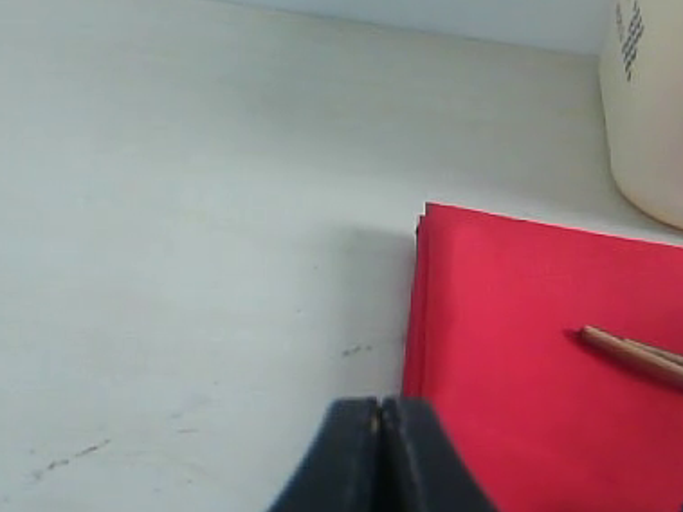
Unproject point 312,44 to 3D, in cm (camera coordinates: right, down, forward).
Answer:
(-2.1, -15.3, 63.7)

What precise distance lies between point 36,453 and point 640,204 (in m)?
0.340

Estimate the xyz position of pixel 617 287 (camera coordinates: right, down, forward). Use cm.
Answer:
(13.5, 1.5, 42.9)

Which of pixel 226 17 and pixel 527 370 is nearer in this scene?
pixel 527 370

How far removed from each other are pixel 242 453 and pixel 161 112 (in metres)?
0.263

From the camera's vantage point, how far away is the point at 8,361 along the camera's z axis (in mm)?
366

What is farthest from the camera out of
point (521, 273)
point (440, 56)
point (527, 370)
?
point (440, 56)

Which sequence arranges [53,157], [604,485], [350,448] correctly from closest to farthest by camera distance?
1. [350,448]
2. [604,485]
3. [53,157]

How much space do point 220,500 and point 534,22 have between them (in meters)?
0.471

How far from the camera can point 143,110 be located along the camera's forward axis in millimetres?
536

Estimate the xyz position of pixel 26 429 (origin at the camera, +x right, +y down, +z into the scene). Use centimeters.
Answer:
(-11.7, 6.4, 34.0)

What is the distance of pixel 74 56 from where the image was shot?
0.581 metres

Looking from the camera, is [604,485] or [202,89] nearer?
[604,485]

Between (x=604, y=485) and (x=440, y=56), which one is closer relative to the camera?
(x=604, y=485)

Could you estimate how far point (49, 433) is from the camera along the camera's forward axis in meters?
0.339

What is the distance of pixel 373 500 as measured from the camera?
9.2 cm

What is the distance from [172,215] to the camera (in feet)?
1.492

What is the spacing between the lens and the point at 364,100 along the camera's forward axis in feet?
1.896

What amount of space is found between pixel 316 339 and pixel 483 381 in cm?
7.6

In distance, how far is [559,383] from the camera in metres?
0.371

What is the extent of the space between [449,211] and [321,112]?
130 millimetres

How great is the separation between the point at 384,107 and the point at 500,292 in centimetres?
20.1

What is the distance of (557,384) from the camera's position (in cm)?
37.0
